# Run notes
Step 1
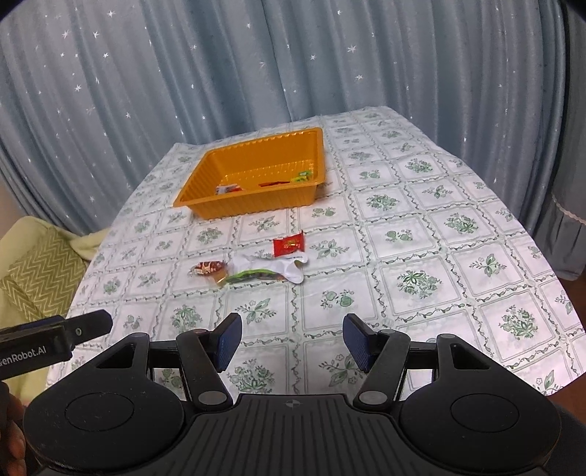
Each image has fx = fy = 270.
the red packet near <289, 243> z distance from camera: 38.7 cm.
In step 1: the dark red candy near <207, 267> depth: 38.6 cm.
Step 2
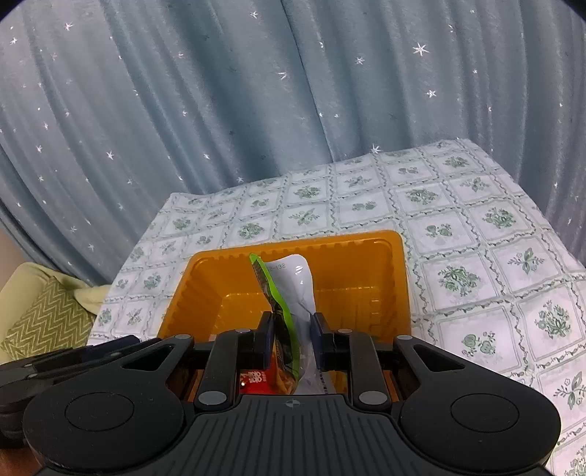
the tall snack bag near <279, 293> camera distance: 13.7 cm.
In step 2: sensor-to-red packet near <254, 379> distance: 25.2 cm.
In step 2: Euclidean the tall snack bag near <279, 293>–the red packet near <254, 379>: 15.9 cm.
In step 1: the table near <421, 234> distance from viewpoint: 35.6 cm.
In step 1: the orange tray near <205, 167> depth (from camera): 56.3 cm.
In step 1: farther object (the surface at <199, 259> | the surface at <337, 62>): The surface at <337, 62>.
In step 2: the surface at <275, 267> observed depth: 14.4 cm.
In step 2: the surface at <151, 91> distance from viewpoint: 51.3 cm.
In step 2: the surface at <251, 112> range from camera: 57.7 cm.
